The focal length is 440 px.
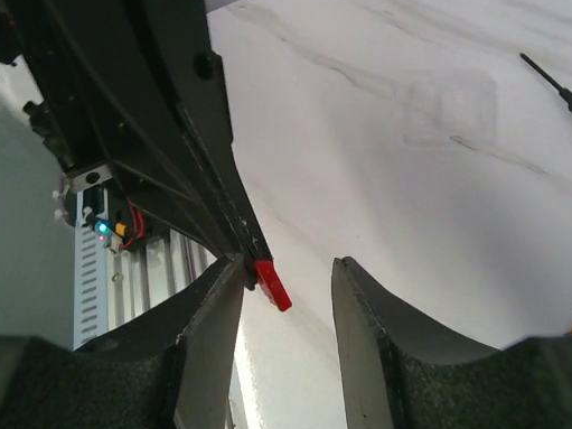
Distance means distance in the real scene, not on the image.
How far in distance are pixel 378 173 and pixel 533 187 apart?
14.0 centimetres

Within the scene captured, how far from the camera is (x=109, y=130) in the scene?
6.94 inches

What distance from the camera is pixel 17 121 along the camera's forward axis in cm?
69.9

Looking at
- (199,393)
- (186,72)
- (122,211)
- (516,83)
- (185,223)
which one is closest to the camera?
(199,393)

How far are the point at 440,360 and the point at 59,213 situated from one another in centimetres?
57.2

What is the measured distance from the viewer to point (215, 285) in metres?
0.111

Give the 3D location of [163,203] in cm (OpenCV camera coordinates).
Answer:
(-5.4, -0.5, 19.7)

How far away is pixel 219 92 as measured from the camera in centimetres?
16.6

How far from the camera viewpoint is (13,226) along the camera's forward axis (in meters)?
0.576

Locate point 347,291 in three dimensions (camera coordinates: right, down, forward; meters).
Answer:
(0.016, 0.020, 0.112)

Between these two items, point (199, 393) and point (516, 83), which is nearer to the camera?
point (199, 393)

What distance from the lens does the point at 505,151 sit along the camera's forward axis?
40.9 centimetres

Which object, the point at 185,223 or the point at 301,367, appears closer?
the point at 185,223

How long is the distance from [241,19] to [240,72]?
0.372 ft

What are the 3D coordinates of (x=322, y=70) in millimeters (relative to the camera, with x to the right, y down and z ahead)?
(45, -177, 537)

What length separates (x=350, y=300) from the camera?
10.5 centimetres

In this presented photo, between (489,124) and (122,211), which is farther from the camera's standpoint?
(122,211)

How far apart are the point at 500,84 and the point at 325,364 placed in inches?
13.03

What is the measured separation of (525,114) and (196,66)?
0.375 m

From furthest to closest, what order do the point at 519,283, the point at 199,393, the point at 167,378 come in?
the point at 519,283 → the point at 199,393 → the point at 167,378

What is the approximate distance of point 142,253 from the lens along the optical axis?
0.484 meters

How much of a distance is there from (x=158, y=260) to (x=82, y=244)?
0.374ft

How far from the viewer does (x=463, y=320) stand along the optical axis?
0.350 m
